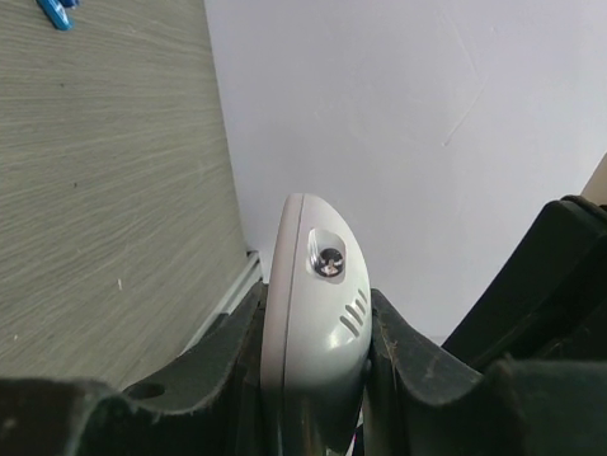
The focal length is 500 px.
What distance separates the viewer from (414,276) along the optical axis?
0.763 m

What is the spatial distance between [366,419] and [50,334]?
244mm

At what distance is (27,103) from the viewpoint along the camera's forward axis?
29.6cm

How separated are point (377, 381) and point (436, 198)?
0.669m

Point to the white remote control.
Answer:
[311,248]

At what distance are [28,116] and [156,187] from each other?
165mm

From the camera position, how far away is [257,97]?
712 mm

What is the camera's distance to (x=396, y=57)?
26.77 inches

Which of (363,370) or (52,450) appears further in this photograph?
(363,370)

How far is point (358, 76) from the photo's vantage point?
0.692 meters

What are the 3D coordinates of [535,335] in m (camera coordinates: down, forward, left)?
(0.035, 0.157, -0.075)

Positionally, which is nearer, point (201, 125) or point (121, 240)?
point (121, 240)

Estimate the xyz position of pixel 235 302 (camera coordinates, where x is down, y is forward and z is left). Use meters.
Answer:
(0.097, 0.648, 0.087)

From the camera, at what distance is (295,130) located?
2.361ft

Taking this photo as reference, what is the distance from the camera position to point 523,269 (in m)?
0.163

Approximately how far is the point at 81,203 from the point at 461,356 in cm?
27.4

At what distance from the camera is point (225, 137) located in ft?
2.261
